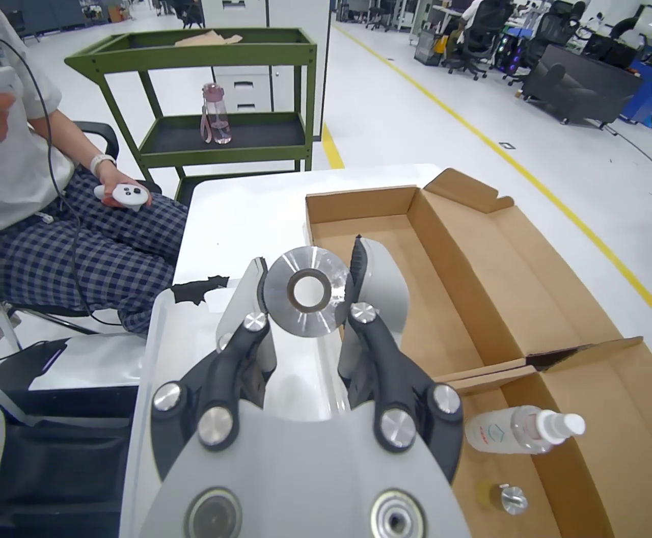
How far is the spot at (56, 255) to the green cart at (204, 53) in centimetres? 65.5 cm
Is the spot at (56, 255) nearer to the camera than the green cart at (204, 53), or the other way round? The spot at (56, 255)
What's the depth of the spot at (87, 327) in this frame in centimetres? 66.8 cm
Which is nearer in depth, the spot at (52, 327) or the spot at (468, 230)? The spot at (468, 230)
